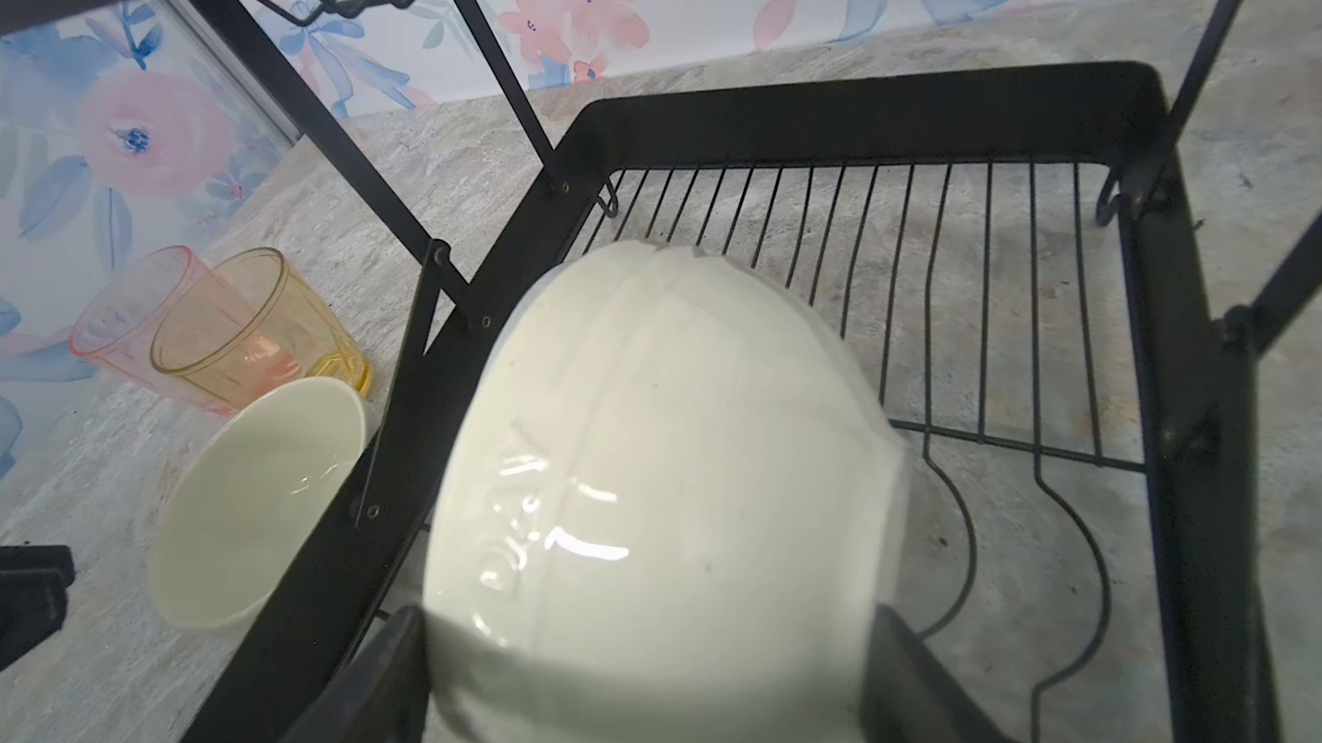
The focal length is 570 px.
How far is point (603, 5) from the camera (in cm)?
49.9
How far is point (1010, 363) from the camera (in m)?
0.246
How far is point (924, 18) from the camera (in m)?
0.432
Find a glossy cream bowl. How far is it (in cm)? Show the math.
Pixel: (671, 514)
Opposite edges: (443, 479), (880, 597)
Apparent span = √((880 − 443)² + (597 − 479)²) = 453 px
Physical span ≈ 7.1 cm
Depth = focal length × physical span / apparent span = 570 × 7.1 / 453 = 8.9 cm
